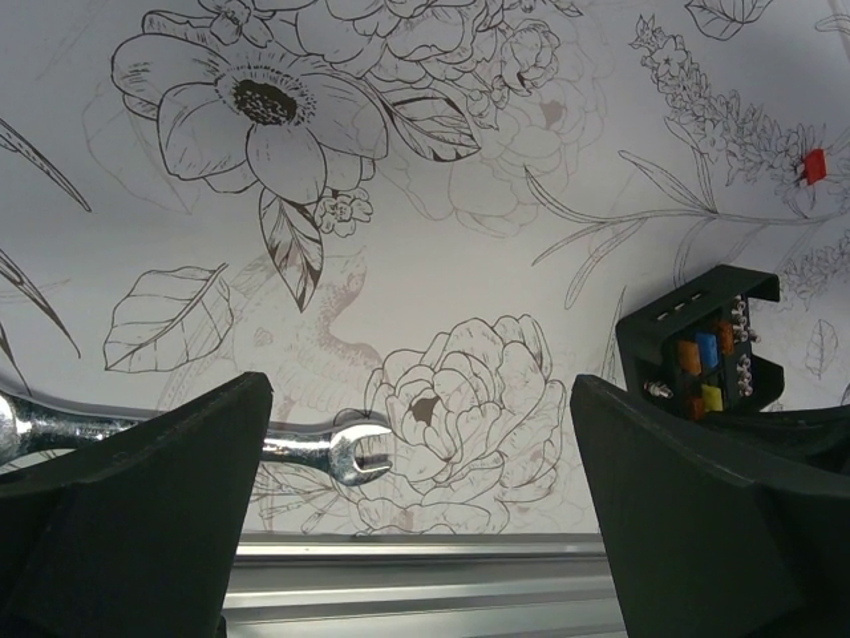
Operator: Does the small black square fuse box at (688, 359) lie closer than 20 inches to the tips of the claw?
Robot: yep
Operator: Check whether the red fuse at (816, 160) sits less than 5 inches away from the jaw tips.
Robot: nope
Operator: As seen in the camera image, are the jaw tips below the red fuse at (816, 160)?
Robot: yep
